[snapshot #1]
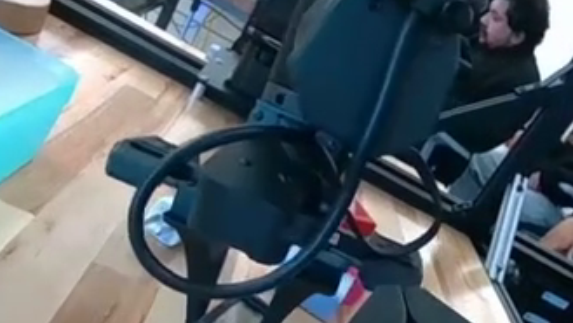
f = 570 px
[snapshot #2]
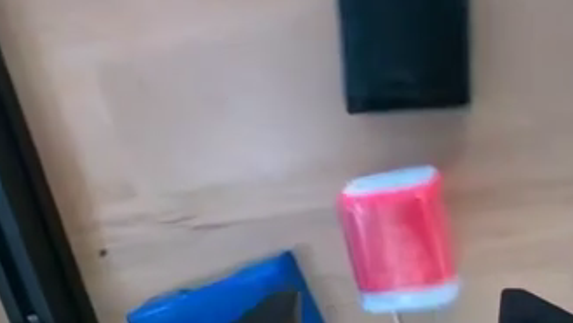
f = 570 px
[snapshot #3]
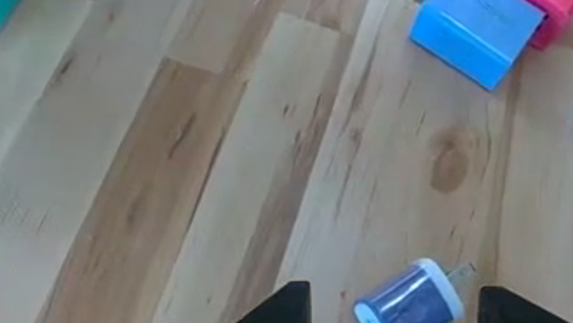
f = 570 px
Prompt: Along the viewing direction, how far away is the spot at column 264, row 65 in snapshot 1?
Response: 28.5 in

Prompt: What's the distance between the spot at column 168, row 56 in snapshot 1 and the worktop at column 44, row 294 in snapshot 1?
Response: 19.0 in

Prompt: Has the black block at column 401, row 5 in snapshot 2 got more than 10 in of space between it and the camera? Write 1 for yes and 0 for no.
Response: 0

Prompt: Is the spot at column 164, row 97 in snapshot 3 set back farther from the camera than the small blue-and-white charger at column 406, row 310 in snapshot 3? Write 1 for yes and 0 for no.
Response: 1

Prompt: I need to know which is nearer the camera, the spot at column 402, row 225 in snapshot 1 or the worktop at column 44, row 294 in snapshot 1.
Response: The worktop at column 44, row 294 in snapshot 1

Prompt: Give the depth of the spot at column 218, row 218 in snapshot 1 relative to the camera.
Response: 10.3 in

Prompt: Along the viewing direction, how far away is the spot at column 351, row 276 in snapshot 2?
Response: 7.2 in

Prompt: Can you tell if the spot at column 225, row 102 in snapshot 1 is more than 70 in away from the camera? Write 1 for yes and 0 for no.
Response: 0

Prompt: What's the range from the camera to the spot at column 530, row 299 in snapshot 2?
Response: 3.6 in

